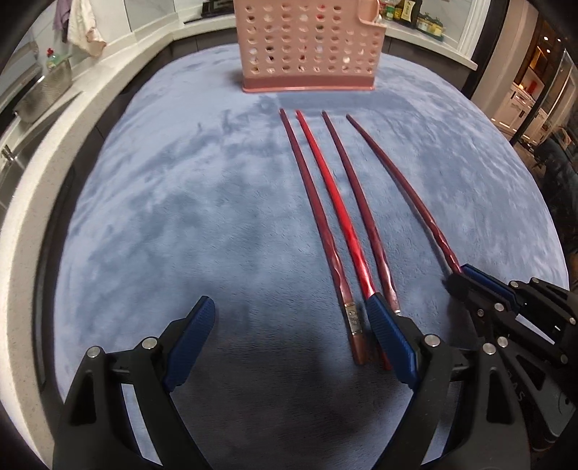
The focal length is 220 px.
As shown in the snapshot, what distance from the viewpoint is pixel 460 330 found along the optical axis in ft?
0.38

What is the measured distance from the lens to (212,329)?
119 millimetres

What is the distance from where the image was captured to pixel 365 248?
0.477 ft

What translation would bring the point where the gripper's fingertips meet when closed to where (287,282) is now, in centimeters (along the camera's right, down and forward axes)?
(-0.1, -0.6, 0.3)

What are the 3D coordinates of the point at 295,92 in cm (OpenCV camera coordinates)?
(0.7, -17.6, 23.6)

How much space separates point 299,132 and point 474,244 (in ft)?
0.64

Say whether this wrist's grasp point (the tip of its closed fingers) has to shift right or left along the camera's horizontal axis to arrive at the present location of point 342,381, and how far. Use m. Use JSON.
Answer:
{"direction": "right", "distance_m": 0.031}

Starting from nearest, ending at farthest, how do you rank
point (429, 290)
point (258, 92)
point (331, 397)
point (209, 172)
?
point (331, 397)
point (429, 290)
point (209, 172)
point (258, 92)

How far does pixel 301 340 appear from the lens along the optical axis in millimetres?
119

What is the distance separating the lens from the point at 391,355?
79mm

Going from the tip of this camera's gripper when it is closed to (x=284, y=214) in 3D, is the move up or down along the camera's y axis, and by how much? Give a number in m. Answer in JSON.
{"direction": "up", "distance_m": 0.049}

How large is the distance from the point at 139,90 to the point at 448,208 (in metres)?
0.54

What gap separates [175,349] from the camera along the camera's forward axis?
70 mm

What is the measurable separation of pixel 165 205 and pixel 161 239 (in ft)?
0.10

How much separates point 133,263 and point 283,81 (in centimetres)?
25.6

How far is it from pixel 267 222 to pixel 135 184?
0.442 ft

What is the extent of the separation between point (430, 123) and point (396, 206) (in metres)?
0.16

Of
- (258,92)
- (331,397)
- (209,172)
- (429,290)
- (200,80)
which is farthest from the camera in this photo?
(200,80)

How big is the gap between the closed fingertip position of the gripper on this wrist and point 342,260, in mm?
40

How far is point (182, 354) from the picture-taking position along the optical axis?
0.240ft

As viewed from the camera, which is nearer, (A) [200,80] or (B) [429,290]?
(B) [429,290]

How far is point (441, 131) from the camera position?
0.21m

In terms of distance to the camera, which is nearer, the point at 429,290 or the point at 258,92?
the point at 429,290

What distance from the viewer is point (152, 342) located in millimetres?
68

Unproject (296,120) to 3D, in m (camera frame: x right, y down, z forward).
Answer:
(0.007, -0.116, 0.205)

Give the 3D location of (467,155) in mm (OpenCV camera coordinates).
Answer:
(220, -97, 195)

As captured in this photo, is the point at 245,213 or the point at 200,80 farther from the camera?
the point at 200,80
